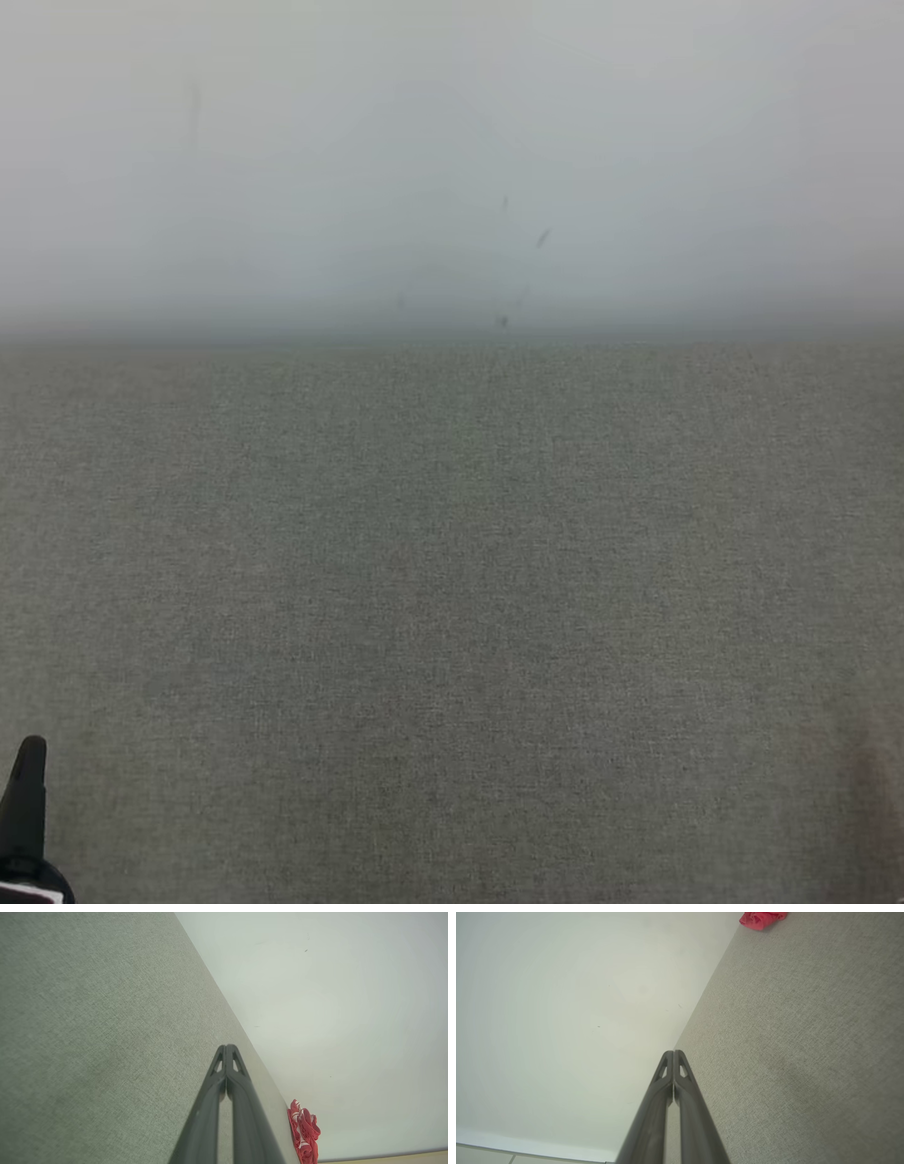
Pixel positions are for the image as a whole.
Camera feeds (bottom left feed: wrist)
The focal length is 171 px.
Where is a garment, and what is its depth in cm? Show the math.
Position in the image: (304, 1130)
Opposite edges: (292, 1134), (319, 1129)
Apparent size = sqrt((319 - 292)^2 + (1134 - 1129)^2) = 27 px
Real size ≈ 9.7 cm
Distance = focal length * real size / apparent size = 171 * 9.7 / 27 = 61.4 cm
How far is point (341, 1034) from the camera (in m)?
0.671
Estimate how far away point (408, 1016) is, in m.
0.588
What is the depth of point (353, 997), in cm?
58.8
